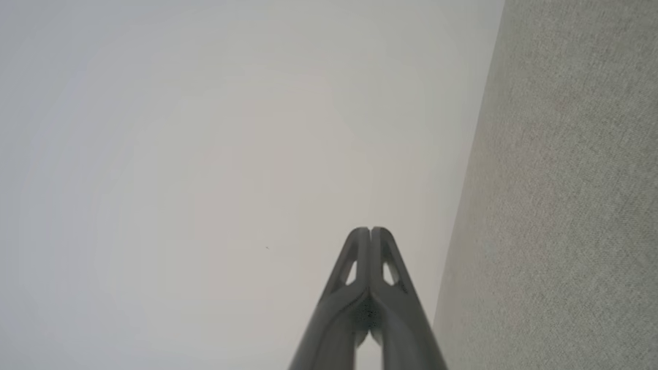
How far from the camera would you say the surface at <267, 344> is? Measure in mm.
It's 824 mm away.
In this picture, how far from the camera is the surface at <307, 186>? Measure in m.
Maybe 0.624 m.
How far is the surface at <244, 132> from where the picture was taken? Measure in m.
The surface at <244, 132> sits about 0.576 m away.
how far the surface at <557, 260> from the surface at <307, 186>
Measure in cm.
Close to 45.5 cm.
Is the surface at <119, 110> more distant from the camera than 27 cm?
Yes.
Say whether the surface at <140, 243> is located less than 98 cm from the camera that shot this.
Yes.
